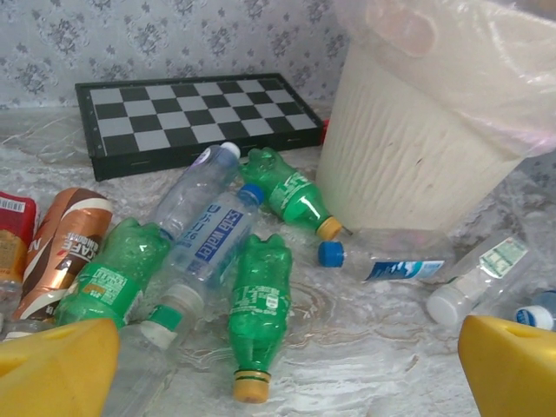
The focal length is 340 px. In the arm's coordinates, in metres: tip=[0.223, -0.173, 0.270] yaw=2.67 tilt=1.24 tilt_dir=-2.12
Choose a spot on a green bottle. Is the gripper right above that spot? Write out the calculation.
Green bottle: pixel (257, 326)
Where the gripper would land: below the image
Offset right in the image ~ 0.017 m
Offset up in the image ~ 0.099 m
Image right, in the arm's axes = (cos(yaw), sin(yaw)) = (cos(2.67), sin(2.67)) = (-0.891, 0.454)
Image up, in the arm's axes = (-sin(yaw), cos(yaw)) = (-0.454, -0.891)
Move = offset right * image right + offset up * image up = 0.017 * (-0.891, 0.454) + 0.099 * (-0.454, -0.891) = (-0.060, -0.080) m
New position = tip + move = (0.223, -0.173) + (-0.060, -0.080) = (0.163, -0.253) m
Length of the move = sqrt((-0.060)**2 + (-0.080)**2) = 0.100 m
Lined up (within 0.02 m)? 0.100 >= 0.02, so no
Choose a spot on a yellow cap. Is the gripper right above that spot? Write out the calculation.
Yellow cap: pixel (252, 382)
Where the gripper would land: below the image
Offset right in the image ~ 0.017 m
Offset up in the image ~ 0.057 m
Image right, in the arm's axes = (cos(yaw), sin(yaw)) = (cos(2.67), sin(2.67)) = (-0.891, 0.454)
Image up, in the arm's axes = (-sin(yaw), cos(yaw)) = (-0.454, -0.891)
Move = offset right * image right + offset up * image up = 0.017 * (-0.891, 0.454) + 0.057 * (-0.454, -0.891) = (-0.041, -0.043) m
New position = tip + move = (0.223, -0.173) + (-0.041, -0.043) = (0.182, -0.216) m
Length of the move = sqrt((-0.041)**2 + (-0.043)**2) = 0.059 m
Lined up (within 0.02 m)? 0.059 >= 0.02, so no
